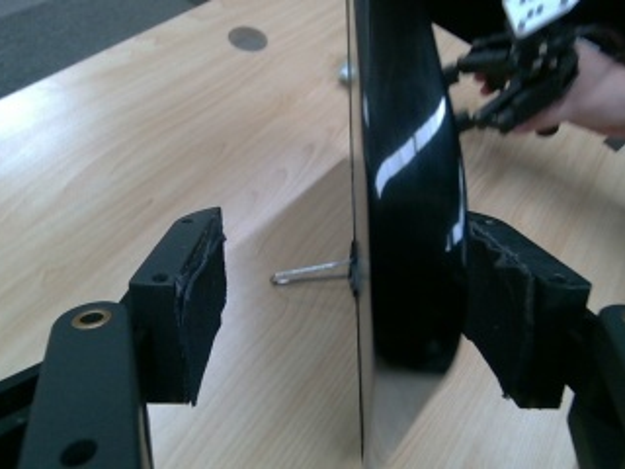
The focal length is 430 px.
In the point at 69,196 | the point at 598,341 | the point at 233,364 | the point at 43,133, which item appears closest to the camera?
the point at 598,341

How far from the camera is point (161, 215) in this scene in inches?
14.48

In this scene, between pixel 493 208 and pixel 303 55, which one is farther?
pixel 303 55

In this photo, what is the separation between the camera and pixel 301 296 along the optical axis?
358mm

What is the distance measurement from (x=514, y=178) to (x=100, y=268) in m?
0.437

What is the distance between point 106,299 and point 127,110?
20.6 cm

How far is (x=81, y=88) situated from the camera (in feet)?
1.389

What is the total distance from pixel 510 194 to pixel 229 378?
357 mm

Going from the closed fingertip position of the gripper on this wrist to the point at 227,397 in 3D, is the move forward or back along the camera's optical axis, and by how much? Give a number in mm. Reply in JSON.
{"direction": "forward", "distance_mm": 192}

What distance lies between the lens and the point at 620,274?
45.0 centimetres

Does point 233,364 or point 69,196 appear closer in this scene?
point 233,364

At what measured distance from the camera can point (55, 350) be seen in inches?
2.41

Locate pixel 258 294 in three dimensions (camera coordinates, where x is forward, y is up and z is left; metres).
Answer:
(0.351, -0.049, 0.045)

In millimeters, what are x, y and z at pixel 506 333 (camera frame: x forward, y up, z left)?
(84, -19, -38)

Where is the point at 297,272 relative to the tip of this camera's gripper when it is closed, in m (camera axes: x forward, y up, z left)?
(0.257, -0.031, 0.018)

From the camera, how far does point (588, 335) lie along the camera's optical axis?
2.93 inches

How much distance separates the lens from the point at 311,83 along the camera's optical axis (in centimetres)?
50.3

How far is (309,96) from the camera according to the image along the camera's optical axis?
489 millimetres

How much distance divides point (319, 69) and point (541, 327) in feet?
1.623

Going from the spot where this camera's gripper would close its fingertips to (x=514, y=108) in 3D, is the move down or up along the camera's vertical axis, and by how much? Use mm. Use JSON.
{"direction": "up", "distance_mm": 115}

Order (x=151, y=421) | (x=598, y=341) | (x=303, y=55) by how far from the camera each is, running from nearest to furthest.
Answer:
(x=598, y=341) → (x=151, y=421) → (x=303, y=55)

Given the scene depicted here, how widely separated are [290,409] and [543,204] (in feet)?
1.174

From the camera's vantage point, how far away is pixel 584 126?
41.9 cm

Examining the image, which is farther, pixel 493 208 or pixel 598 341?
pixel 493 208

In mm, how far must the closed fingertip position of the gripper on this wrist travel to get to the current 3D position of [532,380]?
54

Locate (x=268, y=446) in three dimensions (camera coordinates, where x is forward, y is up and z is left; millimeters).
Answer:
(294, -148, 31)

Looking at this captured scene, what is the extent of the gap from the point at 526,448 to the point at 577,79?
0.319 metres
